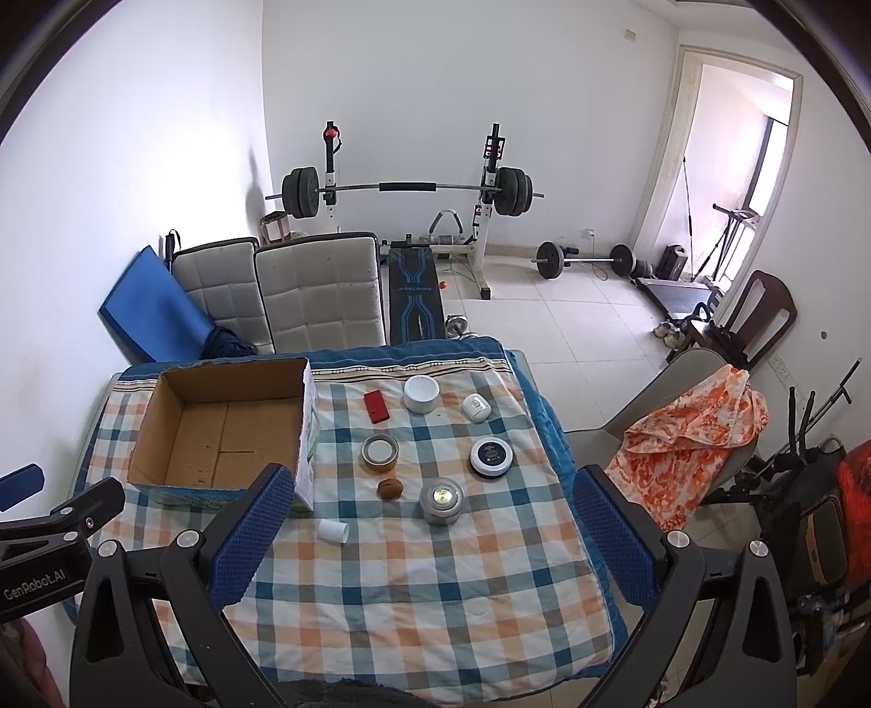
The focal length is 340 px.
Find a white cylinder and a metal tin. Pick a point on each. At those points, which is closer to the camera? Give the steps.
White cylinder: at (422, 389), depth ~ 64.4 cm
Metal tin: at (442, 498), depth ~ 48.6 cm
Compare the depths: 48.6 < 64.4
Closer: metal tin
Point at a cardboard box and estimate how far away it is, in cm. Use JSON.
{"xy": [216, 423], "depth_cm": 58.2}
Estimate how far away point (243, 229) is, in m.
1.593
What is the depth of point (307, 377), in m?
0.556
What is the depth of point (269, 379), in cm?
60.1
